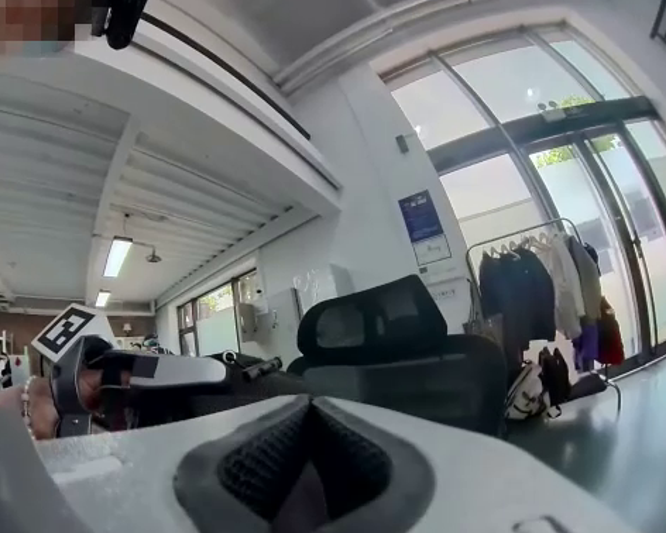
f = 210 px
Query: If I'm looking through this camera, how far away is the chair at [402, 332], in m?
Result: 0.437 meters.
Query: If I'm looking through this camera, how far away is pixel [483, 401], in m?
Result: 0.304 meters.
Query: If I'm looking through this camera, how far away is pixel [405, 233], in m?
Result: 1.977 meters.
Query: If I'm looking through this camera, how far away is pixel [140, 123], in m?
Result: 0.867 meters.
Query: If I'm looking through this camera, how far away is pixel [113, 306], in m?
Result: 3.447 meters.
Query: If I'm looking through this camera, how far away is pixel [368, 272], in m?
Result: 2.095 meters.
